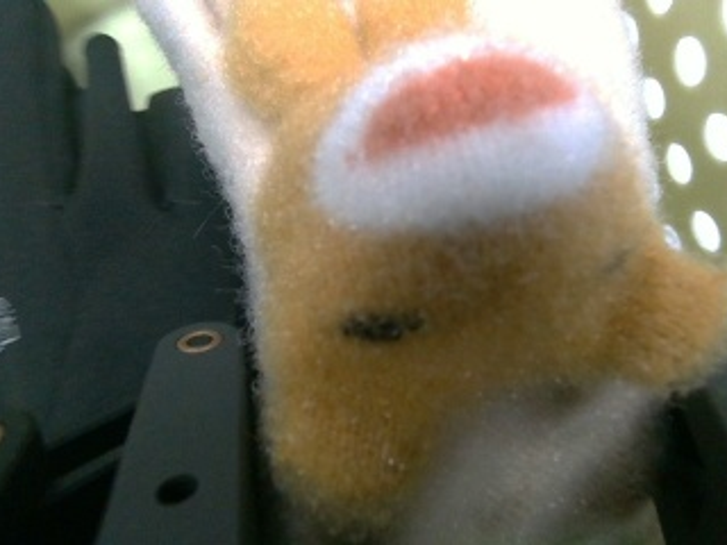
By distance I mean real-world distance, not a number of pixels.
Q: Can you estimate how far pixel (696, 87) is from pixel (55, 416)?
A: Approx. 143 mm.
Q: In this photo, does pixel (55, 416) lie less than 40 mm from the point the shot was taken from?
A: No.
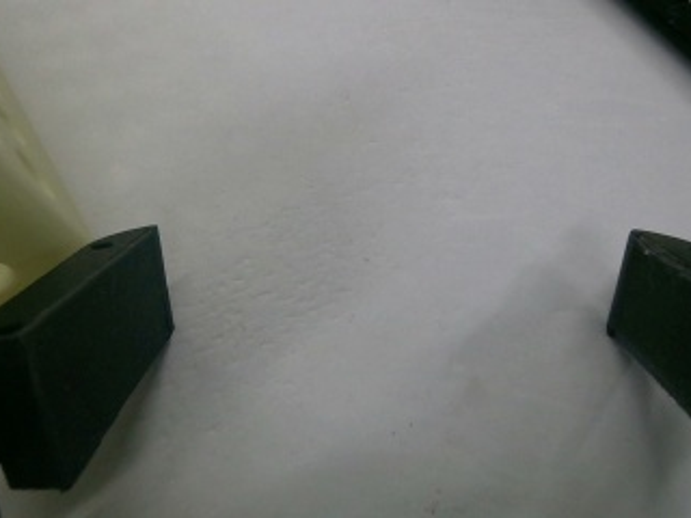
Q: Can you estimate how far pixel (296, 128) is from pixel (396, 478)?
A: Approx. 83 mm.
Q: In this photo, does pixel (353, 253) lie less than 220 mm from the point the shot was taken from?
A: Yes.
